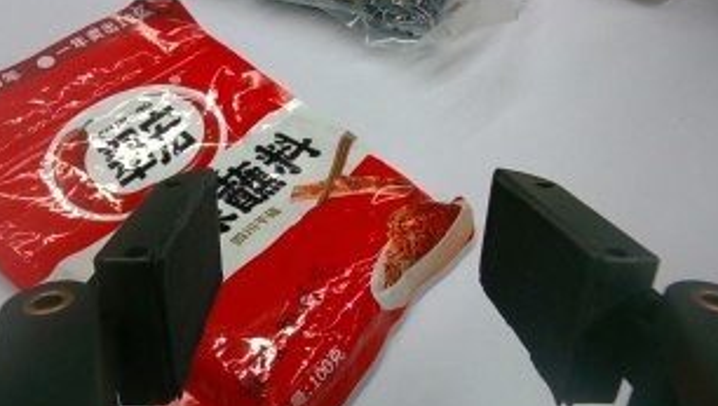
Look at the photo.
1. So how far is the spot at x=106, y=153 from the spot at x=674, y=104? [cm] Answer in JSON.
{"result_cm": 32.1}
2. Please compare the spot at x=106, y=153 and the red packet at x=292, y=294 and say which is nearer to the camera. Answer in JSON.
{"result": "red packet at x=292, y=294"}
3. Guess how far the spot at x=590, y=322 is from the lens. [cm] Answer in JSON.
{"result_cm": 8.1}
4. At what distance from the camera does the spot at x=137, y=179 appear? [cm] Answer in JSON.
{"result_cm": 21.7}
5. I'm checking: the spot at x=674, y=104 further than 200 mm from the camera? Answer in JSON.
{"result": true}
